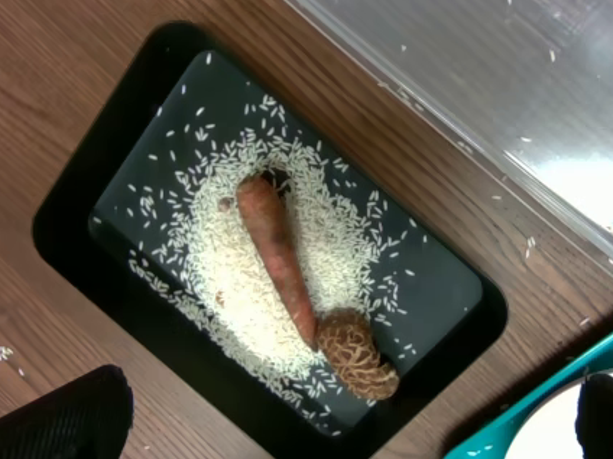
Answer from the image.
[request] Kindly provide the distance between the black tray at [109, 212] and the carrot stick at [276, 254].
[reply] It's about 14 centimeters.
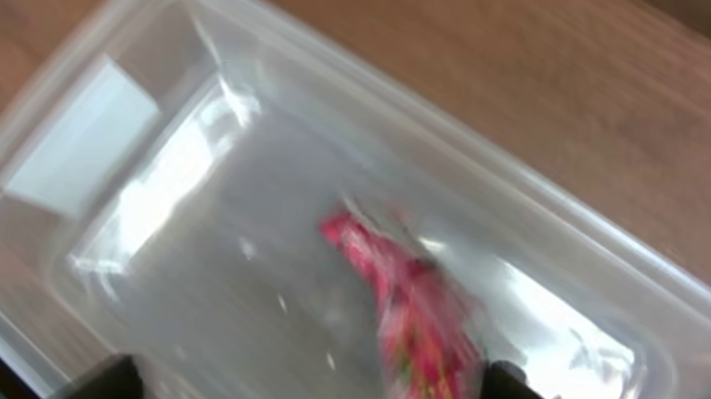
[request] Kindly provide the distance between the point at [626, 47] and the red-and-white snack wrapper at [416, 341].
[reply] It's about 23 centimeters.
